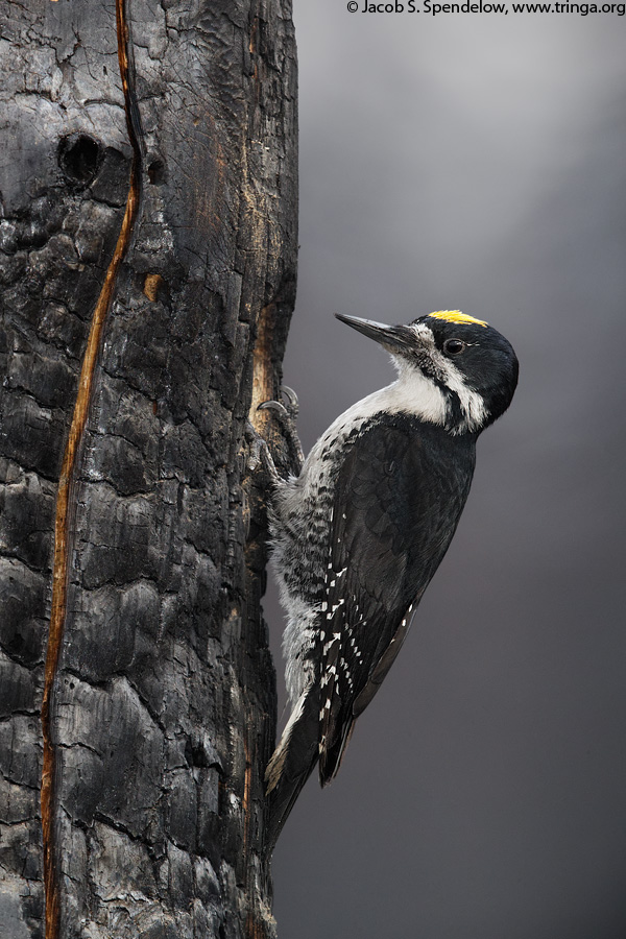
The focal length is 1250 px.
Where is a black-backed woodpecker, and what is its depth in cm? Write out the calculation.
Position in the image: (375, 531)
Opposite edges: (270, 844), (458, 310)
Size in pixels = sqrt((458 - 270)^2 + (844 - 310)^2) = 566 px
True size: about 21.5 cm
Depth = focal length * true size / size in pixels = 1250 * 21.5 / 566 = 47.5 cm
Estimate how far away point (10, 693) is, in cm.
35.6
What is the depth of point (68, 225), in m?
0.370
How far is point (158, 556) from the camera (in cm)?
38.0
